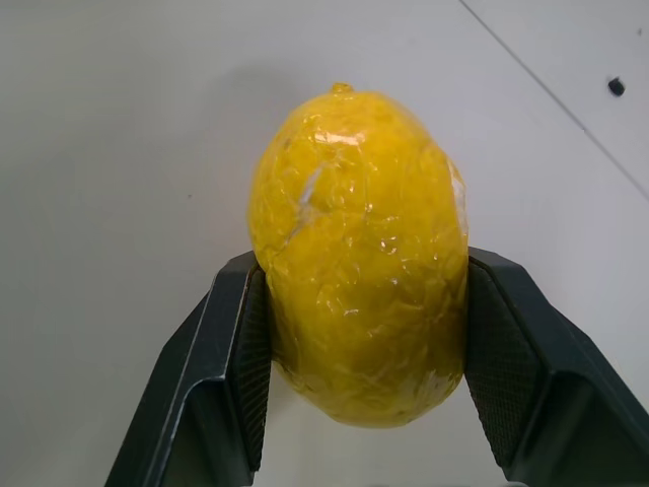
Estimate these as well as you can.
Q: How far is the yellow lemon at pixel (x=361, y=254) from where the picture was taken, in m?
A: 0.069 metres
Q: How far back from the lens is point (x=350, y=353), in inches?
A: 2.8 inches
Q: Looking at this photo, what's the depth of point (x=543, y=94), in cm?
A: 20.2 centimetres
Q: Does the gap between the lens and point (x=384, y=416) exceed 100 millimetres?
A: No
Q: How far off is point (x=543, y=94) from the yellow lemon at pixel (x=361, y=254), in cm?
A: 18.7 centimetres
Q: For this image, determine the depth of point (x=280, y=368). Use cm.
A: 8.4 centimetres
